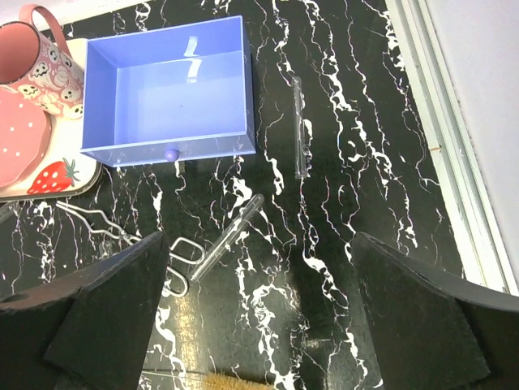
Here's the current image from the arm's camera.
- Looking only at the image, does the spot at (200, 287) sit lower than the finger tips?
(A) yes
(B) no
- A
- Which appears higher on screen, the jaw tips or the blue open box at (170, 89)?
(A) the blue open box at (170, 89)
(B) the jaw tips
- A
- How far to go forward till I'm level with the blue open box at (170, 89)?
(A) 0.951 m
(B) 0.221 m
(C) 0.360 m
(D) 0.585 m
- C
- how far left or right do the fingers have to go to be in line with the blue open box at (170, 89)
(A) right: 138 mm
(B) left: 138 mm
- B
